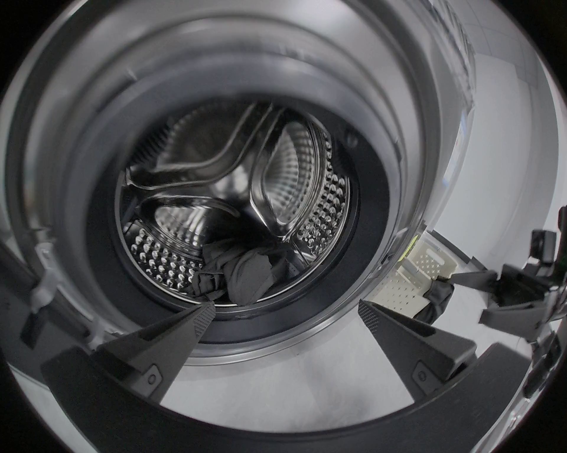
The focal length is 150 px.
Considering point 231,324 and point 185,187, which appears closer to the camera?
point 231,324

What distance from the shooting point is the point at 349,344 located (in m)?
0.479

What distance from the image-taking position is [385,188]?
115 millimetres

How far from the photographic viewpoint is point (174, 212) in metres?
0.336

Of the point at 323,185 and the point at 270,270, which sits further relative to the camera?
the point at 323,185

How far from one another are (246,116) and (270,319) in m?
0.404

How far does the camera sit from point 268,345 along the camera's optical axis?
0.812 ft

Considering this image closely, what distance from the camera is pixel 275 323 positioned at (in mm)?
236

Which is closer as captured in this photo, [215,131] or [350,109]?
[350,109]

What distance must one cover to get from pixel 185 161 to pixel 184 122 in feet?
0.277

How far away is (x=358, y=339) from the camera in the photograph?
496mm

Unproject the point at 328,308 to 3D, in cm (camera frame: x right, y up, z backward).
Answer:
(7.4, -13.7, -22.7)

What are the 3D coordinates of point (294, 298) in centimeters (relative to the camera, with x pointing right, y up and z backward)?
(2.1, -13.5, -26.9)

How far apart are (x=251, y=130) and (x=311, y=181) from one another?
214 mm

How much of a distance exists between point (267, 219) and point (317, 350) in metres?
0.500

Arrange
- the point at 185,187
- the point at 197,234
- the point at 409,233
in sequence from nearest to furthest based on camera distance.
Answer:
the point at 409,233 < the point at 185,187 < the point at 197,234

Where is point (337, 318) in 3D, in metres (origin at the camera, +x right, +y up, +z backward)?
(0.112, -0.195, -0.279)

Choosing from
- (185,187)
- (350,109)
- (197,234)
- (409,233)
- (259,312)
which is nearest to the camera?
(350,109)

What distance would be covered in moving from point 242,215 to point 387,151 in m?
0.356

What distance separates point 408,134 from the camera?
92mm

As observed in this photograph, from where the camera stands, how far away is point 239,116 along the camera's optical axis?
273 millimetres

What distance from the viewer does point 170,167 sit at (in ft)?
0.913

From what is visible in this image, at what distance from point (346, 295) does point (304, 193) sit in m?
0.309
